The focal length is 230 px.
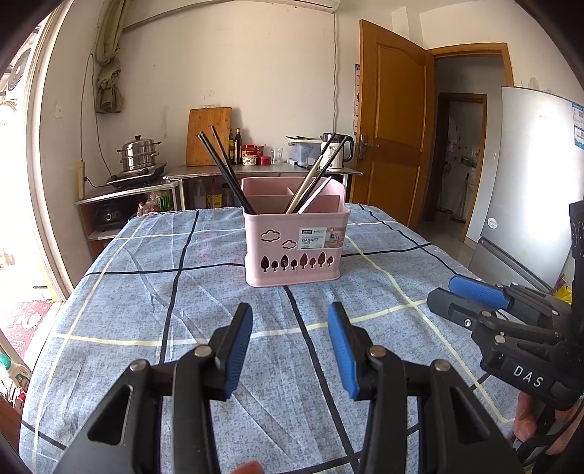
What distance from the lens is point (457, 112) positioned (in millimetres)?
2169

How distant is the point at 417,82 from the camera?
3.916 feet

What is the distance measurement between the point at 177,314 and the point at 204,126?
4.952ft

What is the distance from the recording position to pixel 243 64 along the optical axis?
47.53 inches

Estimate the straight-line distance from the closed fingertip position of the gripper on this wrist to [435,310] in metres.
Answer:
0.105

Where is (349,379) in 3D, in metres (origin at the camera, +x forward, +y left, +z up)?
(0.070, -0.022, -0.047)

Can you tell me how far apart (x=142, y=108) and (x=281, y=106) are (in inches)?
41.82

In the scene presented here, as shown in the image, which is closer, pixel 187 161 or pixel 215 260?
pixel 215 260

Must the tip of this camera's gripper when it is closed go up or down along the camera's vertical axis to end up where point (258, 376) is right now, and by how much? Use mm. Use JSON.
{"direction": "down", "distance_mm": 87}

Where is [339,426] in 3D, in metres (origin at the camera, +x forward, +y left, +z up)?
(0.147, -0.044, -0.152)

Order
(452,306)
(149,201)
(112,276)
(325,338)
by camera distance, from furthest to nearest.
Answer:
(149,201), (112,276), (325,338), (452,306)

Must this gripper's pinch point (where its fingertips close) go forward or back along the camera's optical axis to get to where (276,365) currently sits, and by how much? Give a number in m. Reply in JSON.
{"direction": "forward", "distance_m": 0.075}

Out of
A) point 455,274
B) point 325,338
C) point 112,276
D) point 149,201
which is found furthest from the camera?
point 149,201

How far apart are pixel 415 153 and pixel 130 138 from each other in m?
2.243

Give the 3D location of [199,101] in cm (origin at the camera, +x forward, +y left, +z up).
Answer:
(126.5, 64.6, 108.2)

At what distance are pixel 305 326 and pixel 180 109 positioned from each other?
1.698 m

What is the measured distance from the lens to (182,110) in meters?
1.262

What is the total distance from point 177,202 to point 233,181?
3.532 feet

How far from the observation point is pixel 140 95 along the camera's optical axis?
108.1 centimetres

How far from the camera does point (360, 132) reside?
1328 mm

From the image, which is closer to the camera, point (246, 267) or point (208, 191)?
point (246, 267)

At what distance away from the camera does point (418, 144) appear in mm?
1469

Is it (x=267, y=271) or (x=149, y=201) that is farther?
(x=149, y=201)

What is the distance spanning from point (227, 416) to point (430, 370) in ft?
0.554

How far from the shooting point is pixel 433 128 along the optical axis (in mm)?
1425

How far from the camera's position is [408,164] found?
153.4 cm

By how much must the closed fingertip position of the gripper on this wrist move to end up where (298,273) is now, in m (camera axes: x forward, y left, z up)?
(0.203, -0.014, 0.001)
